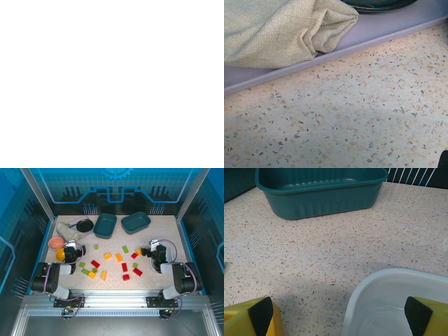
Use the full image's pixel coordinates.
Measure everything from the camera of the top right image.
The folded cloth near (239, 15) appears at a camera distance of 21.8 centimetres.
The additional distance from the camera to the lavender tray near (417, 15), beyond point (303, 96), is 8.2 centimetres.
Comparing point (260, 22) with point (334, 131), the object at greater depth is point (260, 22).
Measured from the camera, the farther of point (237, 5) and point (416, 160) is point (237, 5).
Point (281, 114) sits 18.6 centimetres from the camera.
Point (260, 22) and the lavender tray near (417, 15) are 17.2 centimetres apart.
